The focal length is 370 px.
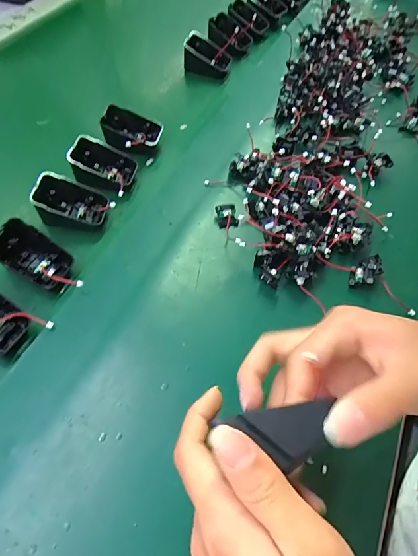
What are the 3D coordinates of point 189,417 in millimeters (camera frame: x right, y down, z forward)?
(-11, 78, 208)

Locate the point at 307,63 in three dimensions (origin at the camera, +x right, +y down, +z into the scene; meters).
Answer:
(0.144, -0.313, 0.538)

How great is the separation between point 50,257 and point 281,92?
38.8 cm

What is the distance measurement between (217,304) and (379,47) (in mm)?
531

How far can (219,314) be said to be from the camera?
1.102ft

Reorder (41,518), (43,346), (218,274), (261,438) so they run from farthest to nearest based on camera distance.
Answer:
(218,274) > (43,346) > (41,518) > (261,438)

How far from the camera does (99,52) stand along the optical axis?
888 mm

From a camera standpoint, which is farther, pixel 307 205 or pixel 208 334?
pixel 307 205

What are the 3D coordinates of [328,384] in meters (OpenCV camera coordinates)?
(0.081, 0.072, 0.251)

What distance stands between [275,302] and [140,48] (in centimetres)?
124.6

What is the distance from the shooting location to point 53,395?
0.946ft

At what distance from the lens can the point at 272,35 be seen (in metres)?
0.645

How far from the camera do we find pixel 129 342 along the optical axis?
0.316 meters

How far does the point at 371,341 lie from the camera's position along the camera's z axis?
0.711ft

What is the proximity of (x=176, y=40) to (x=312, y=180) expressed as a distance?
1.252 metres

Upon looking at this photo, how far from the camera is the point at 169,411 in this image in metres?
0.288

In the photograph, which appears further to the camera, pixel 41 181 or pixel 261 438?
pixel 41 181

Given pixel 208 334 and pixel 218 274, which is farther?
pixel 218 274

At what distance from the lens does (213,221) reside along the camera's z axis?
394 mm

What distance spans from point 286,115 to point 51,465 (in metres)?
0.469

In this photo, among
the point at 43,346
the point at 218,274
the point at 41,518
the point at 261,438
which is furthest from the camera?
the point at 218,274

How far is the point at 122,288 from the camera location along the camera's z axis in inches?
13.62

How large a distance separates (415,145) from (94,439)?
1.645ft
